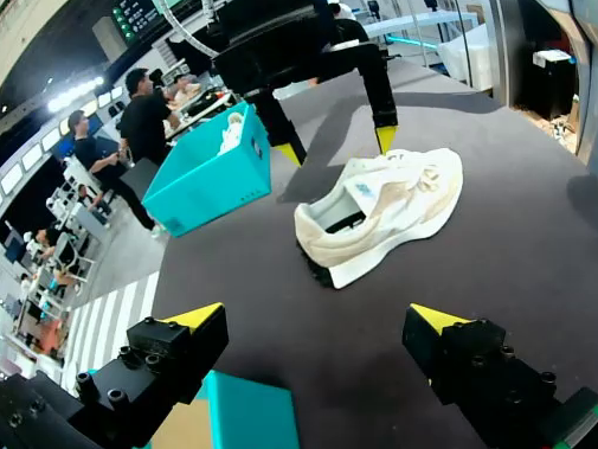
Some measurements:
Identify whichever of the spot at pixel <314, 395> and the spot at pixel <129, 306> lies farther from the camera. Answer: the spot at pixel <129, 306>
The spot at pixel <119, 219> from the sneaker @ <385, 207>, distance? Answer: 4618 mm
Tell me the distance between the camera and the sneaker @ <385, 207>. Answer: 290 mm
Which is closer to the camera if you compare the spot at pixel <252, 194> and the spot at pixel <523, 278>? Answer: the spot at pixel <523, 278>
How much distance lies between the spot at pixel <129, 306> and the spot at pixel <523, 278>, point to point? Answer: 2595 mm
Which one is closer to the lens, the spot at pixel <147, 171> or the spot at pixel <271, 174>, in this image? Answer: the spot at pixel <271, 174>
